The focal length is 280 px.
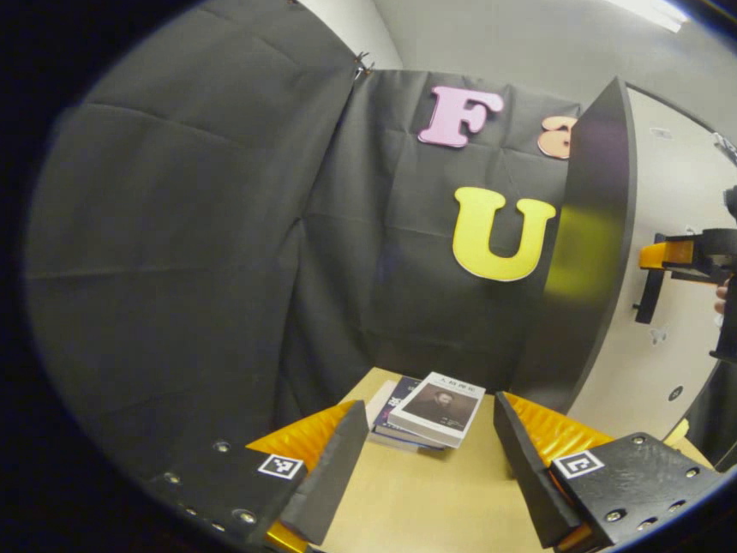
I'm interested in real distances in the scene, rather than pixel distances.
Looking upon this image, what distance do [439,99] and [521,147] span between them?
415 mm

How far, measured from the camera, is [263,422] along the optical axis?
882 millimetres

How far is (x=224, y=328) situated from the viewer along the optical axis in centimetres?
75.2

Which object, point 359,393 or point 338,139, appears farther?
point 338,139

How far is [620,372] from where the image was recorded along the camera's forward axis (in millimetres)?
275

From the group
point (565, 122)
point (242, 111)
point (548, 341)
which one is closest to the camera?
point (548, 341)

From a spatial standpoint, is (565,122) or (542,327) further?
(565,122)

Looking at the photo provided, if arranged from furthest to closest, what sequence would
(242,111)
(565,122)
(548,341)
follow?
(565,122) → (242,111) → (548,341)

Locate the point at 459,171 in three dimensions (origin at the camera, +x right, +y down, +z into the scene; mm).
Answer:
(311, -429, 875)

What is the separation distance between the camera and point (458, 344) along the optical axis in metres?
0.879

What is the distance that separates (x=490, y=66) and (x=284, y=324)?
5.565ft

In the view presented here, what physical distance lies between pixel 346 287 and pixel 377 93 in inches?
36.72

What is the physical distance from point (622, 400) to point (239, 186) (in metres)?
1.094

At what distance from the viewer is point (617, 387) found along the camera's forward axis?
279mm

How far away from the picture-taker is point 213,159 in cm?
61.7

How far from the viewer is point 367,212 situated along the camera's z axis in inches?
37.58

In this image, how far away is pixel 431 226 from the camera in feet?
2.967

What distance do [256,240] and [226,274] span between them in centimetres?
15.6

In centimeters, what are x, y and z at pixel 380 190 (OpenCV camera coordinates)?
(3.5, -35.5, 96.0)

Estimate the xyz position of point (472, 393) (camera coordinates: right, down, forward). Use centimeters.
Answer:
(25.9, 36.0, 62.8)

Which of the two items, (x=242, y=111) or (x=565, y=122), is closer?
(x=242, y=111)

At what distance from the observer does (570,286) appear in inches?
17.68

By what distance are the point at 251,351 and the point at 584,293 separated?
95.0 centimetres
